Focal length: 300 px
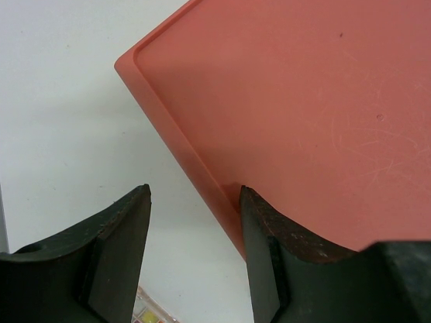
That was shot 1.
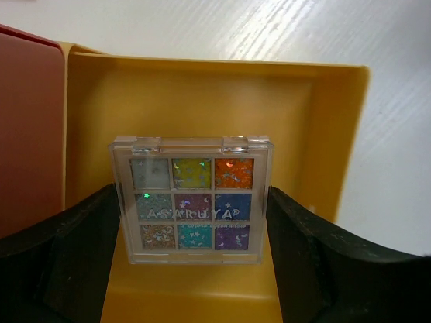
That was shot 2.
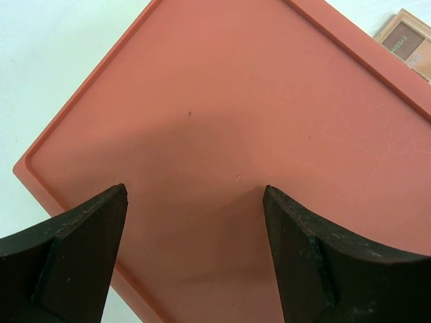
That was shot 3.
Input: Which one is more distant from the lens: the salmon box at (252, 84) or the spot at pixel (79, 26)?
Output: spot at pixel (79, 26)
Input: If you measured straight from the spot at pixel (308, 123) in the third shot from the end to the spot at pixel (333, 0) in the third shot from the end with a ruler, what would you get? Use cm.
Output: 5.7
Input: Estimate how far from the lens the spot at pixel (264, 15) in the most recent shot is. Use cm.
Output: 15.2
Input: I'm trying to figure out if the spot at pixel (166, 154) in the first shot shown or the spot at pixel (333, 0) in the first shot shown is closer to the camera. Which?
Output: spot at pixel (333, 0) in the first shot shown
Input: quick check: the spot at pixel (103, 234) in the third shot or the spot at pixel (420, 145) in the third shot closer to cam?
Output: spot at pixel (103, 234) in the third shot
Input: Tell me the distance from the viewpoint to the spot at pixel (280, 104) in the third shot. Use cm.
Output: 15.1
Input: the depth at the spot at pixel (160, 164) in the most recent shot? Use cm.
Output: 16.3
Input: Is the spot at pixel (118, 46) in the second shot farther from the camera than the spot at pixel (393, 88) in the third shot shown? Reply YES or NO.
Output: YES
